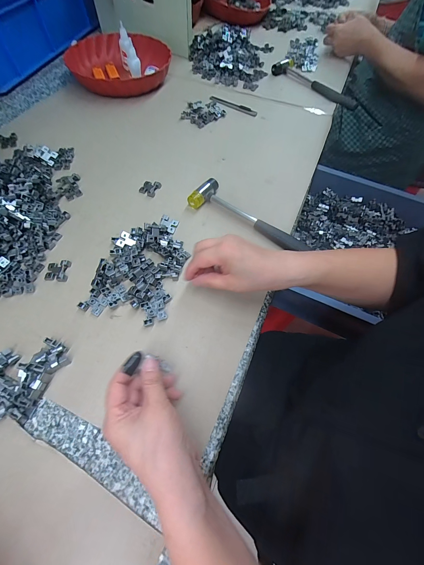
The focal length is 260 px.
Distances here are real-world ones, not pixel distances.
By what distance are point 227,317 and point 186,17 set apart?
0.83 metres

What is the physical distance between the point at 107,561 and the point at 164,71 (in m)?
0.85

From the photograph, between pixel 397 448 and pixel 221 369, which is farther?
pixel 221 369

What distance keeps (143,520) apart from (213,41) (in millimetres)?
1042

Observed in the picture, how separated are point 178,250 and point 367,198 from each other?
0.62 m

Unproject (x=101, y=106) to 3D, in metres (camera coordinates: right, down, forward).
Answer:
(-0.256, -0.407, 0.594)

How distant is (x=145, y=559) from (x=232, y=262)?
28.8 cm

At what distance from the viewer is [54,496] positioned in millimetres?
248

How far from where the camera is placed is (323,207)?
2.441 ft

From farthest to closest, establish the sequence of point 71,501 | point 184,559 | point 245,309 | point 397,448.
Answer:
point 245,309 → point 71,501 → point 184,559 → point 397,448

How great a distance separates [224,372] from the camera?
31.3 cm

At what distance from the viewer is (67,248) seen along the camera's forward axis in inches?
15.54

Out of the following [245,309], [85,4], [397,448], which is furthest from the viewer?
[85,4]

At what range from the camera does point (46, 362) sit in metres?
0.30

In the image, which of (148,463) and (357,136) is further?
(357,136)

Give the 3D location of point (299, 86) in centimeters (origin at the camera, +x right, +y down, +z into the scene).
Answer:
(22.4, -50.0, 65.6)

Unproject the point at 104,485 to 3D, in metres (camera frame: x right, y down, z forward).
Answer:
(-0.107, 0.202, 0.256)

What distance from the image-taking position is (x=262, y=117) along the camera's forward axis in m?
0.59

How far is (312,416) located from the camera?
24.2 centimetres

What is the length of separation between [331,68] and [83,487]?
41.61 inches

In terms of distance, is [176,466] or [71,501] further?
[71,501]

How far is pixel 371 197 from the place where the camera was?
2.340ft

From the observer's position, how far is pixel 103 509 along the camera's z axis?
0.802ft
